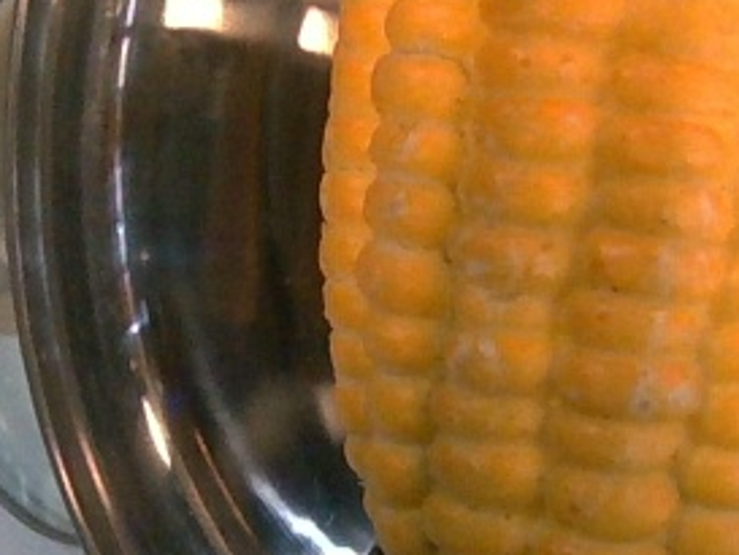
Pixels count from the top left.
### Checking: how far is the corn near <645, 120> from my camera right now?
Approx. 61 mm.

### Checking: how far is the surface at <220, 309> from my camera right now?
Approx. 240 mm.

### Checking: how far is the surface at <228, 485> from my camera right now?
Approx. 227 mm.

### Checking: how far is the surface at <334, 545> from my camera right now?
Approx. 220 mm.

